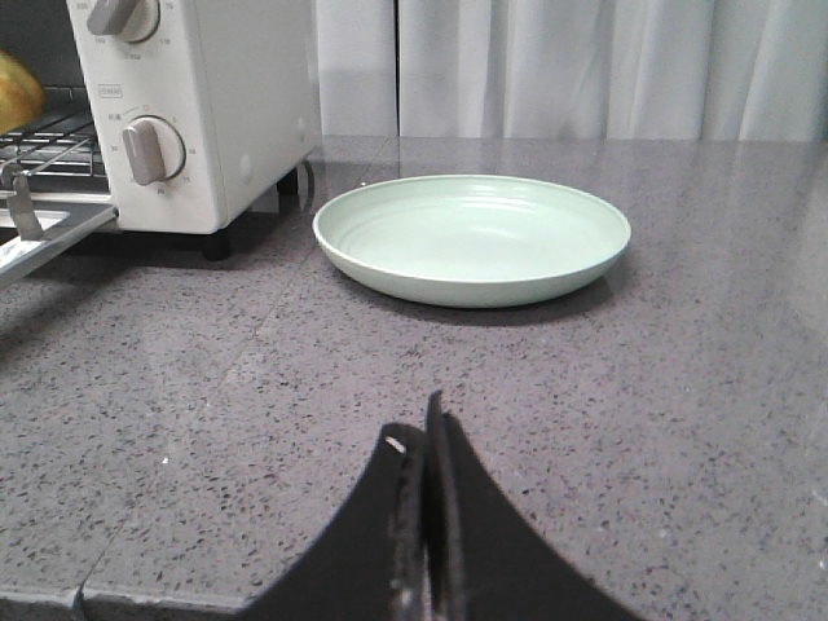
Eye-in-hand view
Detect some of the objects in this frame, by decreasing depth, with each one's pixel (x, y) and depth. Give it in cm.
- light green plate: [465, 241], 43.3 cm
- white toaster oven: [161, 115], 35.1 cm

